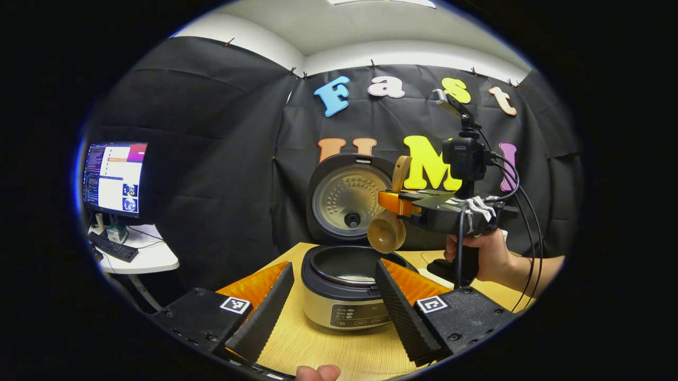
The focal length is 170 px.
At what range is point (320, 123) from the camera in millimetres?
891

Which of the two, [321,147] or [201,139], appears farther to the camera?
[321,147]

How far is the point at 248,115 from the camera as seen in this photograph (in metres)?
0.736

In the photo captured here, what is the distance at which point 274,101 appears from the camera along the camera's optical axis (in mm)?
852

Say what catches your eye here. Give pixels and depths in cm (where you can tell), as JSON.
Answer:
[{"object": "round silver-and-black rice cooker", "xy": [344, 296], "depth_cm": 18.0}, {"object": "pale wooden table", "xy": [318, 349]}, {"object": "light wooden spoon", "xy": [389, 215]}]

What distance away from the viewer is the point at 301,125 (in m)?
0.902

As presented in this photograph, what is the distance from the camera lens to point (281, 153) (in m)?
0.883

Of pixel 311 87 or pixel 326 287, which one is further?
pixel 311 87

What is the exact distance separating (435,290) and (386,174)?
0.282 m

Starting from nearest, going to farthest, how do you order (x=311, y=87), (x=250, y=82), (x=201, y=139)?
(x=201, y=139) < (x=250, y=82) < (x=311, y=87)

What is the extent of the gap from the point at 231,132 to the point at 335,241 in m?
0.783

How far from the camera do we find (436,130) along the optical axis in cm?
65.9

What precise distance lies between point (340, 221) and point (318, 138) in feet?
2.169

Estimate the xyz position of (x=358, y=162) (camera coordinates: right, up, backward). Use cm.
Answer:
(3.9, 6.6, -31.5)

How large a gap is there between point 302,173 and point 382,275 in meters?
0.784

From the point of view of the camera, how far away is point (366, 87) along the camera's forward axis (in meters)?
0.801

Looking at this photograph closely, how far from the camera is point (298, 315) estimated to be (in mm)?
258

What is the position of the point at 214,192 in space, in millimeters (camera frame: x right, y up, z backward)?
(-592, 1, -643)
